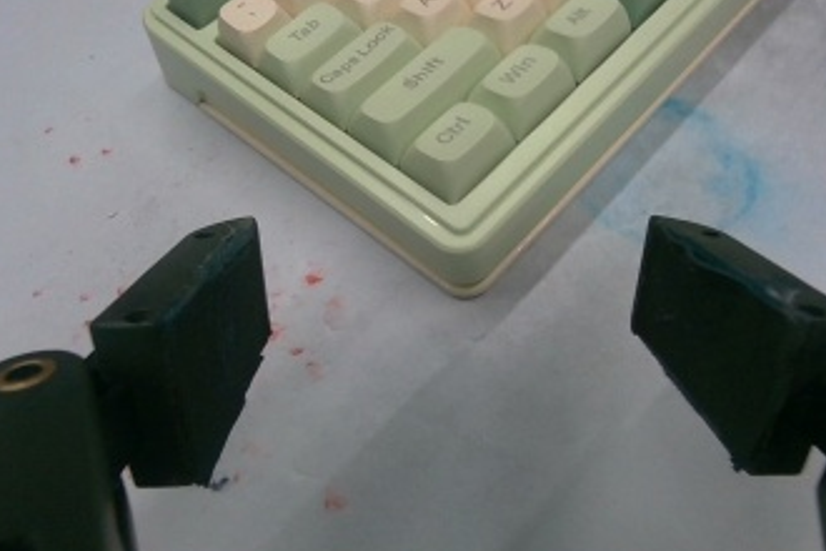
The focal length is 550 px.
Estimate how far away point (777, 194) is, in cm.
13.4
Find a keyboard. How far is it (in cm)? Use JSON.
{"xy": [444, 103], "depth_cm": 13.2}
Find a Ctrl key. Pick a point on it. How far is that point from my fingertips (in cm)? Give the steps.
Where the fingertips would meet: pixel (447, 265), depth ≈ 10.8 cm
Ctrl key: pixel (464, 144), depth ≈ 12.2 cm
Ahead = object depth − fingertip depth = 12.2 − 10.8 = 1.4 cm
Right of the fingertips ≈ 0.4 cm
Down from the fingertips ≈ -2.8 cm
Straight-line distance = √(ahead² + right² + down²) = √(1.4² + 0.4² + (-2.8)²) = 3.2 cm
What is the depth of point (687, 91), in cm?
15.4
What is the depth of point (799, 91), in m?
0.147
